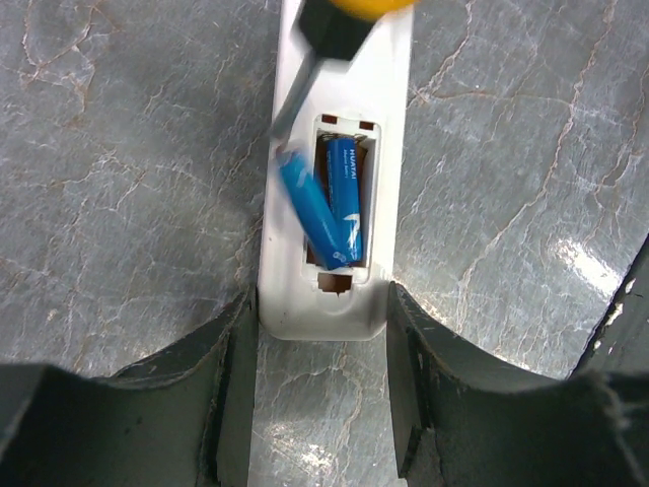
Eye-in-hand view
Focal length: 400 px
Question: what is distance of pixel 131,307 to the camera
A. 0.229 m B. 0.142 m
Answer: B.

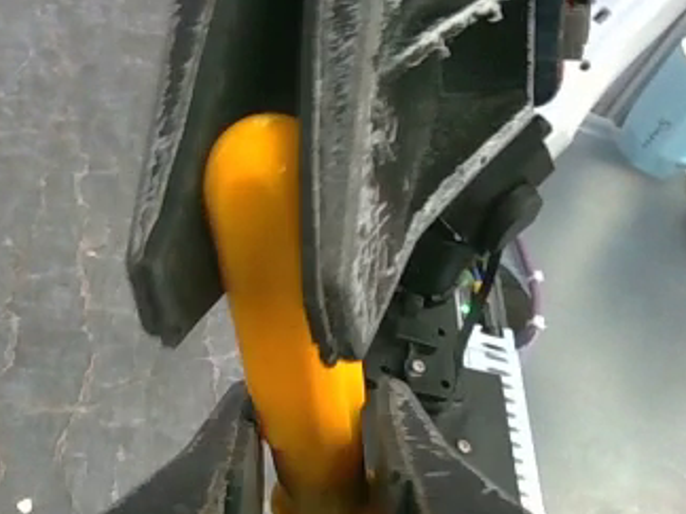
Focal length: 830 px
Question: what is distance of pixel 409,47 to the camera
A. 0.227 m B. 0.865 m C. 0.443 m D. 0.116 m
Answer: D.

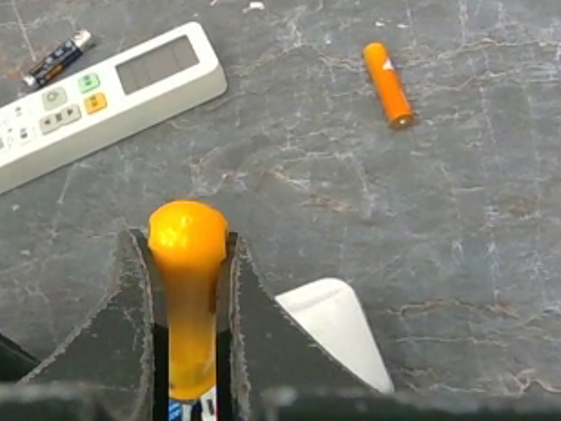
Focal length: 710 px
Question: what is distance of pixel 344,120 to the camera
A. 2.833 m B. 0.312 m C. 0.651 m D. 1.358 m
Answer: B.

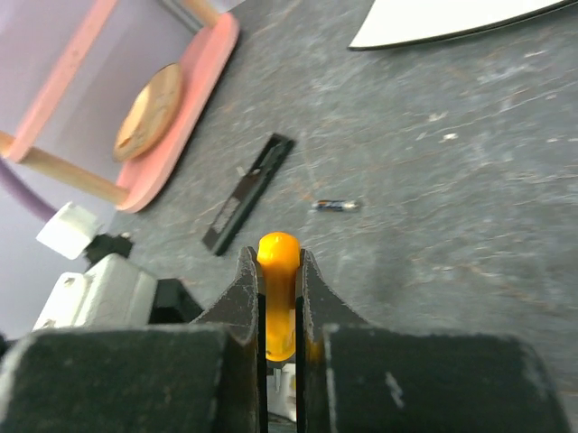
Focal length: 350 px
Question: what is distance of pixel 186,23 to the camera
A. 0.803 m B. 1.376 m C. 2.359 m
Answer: A.

